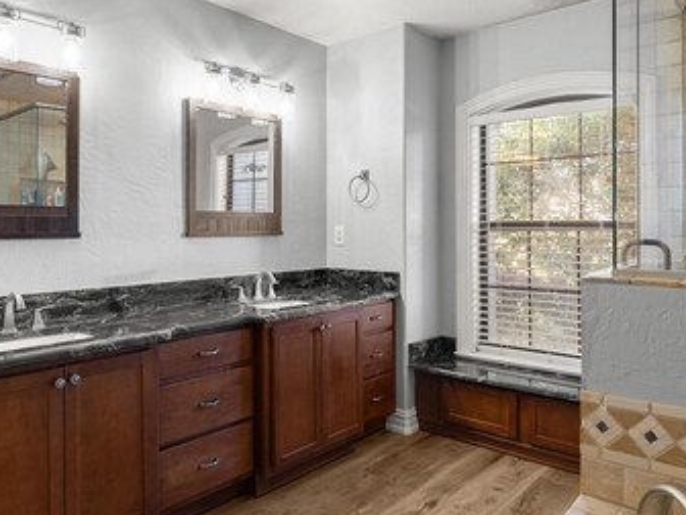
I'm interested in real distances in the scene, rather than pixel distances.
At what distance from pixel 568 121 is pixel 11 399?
10.5 ft

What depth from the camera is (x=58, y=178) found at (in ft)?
8.25

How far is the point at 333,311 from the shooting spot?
3.15 metres

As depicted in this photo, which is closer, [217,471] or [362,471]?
[217,471]

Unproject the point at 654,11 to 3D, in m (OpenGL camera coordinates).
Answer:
(1.20, 0.96, -2.10)

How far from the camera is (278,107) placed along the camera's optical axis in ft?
11.8

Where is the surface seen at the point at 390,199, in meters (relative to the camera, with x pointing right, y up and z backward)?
(0.31, 0.40, -3.63)

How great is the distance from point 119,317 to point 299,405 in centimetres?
102

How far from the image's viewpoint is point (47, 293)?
99.4 inches

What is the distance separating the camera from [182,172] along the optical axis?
3.06 metres

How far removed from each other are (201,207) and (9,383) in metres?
1.49

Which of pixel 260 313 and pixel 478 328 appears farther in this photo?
pixel 478 328

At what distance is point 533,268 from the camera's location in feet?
11.8

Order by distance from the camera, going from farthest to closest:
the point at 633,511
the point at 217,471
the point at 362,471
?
the point at 362,471, the point at 217,471, the point at 633,511

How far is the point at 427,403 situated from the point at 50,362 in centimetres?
243

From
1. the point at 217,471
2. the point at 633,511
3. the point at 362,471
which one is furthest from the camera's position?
the point at 362,471

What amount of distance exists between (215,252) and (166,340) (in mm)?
990

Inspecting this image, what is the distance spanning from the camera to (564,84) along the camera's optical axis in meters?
3.30

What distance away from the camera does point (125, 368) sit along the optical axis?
218 cm

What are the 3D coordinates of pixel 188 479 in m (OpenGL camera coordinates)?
(-0.69, -0.97, -2.51)

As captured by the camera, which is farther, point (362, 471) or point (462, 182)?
point (462, 182)

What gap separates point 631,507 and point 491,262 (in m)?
2.52

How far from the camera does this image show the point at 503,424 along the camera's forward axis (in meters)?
3.37
